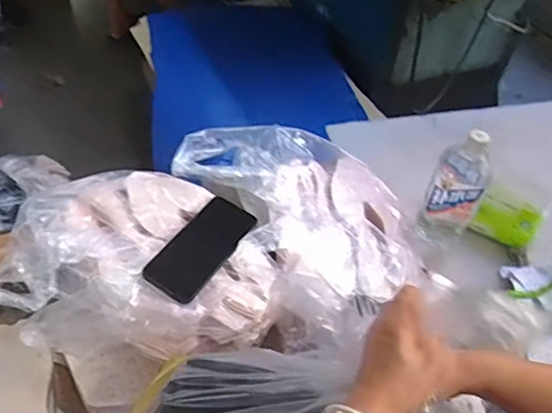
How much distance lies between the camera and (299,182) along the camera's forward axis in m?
0.870

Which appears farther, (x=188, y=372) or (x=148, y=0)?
(x=148, y=0)

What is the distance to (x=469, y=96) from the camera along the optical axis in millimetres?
2087

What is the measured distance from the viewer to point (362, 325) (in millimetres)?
523

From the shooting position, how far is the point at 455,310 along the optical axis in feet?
1.384

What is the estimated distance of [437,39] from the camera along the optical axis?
1.749 metres

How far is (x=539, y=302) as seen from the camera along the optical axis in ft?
2.604

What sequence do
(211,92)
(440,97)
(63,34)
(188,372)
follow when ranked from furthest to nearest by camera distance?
(63,34) → (440,97) → (211,92) → (188,372)

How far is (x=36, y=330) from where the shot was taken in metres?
0.668

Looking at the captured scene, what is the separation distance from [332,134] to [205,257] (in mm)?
355

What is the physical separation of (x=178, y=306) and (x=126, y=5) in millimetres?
1898

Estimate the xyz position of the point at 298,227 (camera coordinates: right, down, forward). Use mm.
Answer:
(31, 29, 761)

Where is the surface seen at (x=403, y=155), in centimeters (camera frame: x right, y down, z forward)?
(25.8, -10.4, 111.5)

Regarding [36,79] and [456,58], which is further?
[36,79]

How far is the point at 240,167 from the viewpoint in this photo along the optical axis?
815 millimetres

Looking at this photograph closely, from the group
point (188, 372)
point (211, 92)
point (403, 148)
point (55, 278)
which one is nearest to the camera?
point (188, 372)

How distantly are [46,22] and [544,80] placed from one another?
2169 millimetres

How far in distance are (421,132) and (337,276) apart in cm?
51.2

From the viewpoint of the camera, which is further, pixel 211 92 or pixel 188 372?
pixel 211 92

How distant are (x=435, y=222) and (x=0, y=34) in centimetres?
211.0

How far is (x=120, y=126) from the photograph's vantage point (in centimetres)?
209.5

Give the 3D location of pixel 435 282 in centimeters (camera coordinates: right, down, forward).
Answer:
(13.4, 6.4, 45.8)

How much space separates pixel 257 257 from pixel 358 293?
142 mm
